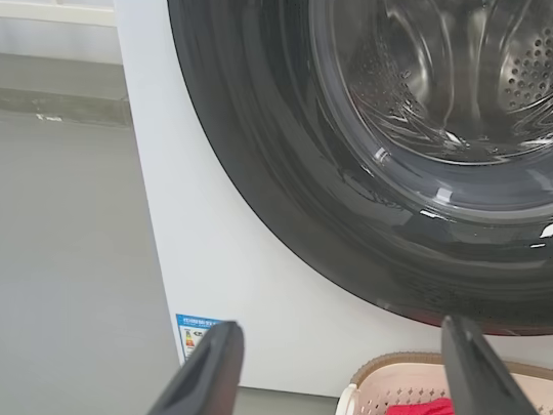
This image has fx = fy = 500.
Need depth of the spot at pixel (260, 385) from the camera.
64.6 cm from the camera.
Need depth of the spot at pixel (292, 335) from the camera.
58.2 cm from the camera.
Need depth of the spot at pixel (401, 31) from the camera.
43.1 cm from the camera.
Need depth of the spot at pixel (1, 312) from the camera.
80.7 cm from the camera.
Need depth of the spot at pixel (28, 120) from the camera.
139.8 cm from the camera.
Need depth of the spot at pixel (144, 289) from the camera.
83.1 cm from the camera.
